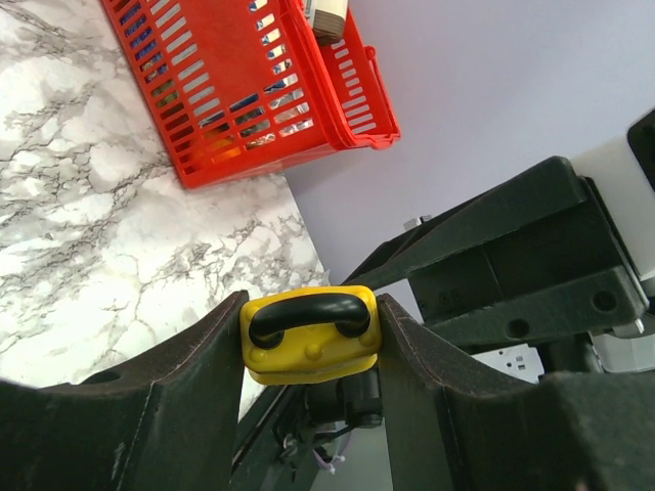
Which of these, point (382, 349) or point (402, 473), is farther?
point (382, 349)

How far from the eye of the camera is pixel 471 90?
0.672 meters

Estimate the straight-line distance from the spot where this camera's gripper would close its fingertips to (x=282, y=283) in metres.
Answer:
0.526

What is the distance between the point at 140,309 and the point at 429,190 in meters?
0.538

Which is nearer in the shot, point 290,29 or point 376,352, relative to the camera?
point 376,352

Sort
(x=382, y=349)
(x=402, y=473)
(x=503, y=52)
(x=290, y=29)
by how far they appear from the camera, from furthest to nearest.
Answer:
(x=503, y=52)
(x=290, y=29)
(x=382, y=349)
(x=402, y=473)

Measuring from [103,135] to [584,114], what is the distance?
2.248 feet

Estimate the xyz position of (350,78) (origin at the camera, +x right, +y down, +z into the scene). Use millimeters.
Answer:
(34, -288, 667)

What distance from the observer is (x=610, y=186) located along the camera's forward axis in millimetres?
165

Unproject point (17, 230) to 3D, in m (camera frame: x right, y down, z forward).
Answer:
(-0.256, -0.016, 0.325)

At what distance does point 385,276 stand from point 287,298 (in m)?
0.059

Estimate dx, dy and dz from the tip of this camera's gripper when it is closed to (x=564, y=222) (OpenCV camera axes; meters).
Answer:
(0.105, -0.031, 0.019)

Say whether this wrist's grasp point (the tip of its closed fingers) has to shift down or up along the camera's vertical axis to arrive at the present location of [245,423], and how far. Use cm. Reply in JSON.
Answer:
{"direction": "down", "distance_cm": 19.7}

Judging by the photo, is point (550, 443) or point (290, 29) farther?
point (290, 29)

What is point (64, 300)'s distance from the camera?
0.343 m

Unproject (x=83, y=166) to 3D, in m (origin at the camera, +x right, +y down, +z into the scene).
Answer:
(-0.246, -0.084, 0.396)

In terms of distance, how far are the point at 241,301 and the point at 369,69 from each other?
2.007 ft

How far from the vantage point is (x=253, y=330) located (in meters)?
0.118

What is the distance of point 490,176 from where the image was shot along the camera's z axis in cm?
70.5

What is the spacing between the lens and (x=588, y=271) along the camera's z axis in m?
0.164

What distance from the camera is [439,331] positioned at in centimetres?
16.7

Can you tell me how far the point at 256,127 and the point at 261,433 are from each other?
379 millimetres

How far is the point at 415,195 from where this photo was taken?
0.761 m

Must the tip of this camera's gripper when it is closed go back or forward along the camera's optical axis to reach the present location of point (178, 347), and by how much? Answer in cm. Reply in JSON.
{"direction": "back", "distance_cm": 5.6}

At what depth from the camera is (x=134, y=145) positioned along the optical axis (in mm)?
465

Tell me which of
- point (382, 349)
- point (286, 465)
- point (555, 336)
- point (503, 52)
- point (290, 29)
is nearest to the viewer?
point (382, 349)

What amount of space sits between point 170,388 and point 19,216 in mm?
351
